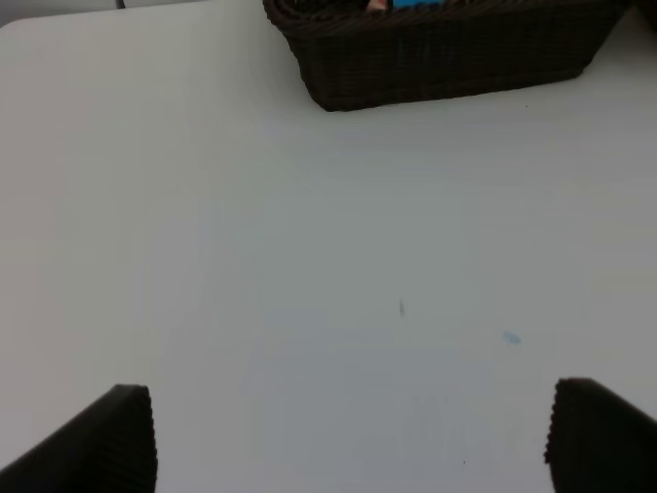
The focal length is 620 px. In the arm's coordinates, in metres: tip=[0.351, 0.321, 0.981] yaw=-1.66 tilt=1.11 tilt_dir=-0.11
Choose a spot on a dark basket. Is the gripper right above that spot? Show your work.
Dark basket: pixel (361, 59)
Going straight down, the gripper lands: below the image
Error right in the image ≈ 0.024 m
Error up in the image ≈ 0.336 m
Image right, in the arm's axes = (cos(yaw), sin(yaw)) = (cos(-1.66), sin(-1.66)) = (-0.089, -0.996)
Image up, in the arm's axes = (-sin(yaw), cos(yaw)) = (0.996, -0.089)
Move = error right * image right + error up * image up = 0.024 * (-0.089, -0.996) + 0.336 * (0.996, -0.089) = (0.333, -0.054) m
Goal = tip + move = (0.351, 0.321) + (0.333, -0.054) = (0.684, 0.267) m
Distance to move = sqrt(0.333^2 + (-0.054)^2) = 0.337 m
Lined up (within 0.02 m)? 0.337 >= 0.02, so no
